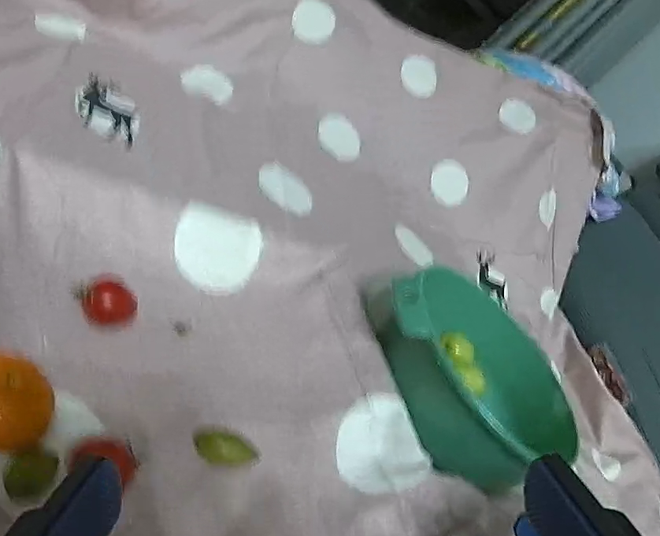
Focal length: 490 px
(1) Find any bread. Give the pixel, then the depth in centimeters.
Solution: This photo doesn't show any bread.
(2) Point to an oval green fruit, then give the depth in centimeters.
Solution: 225,446, 22.7 centimeters
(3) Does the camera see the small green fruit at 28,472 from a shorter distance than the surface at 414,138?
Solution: Yes
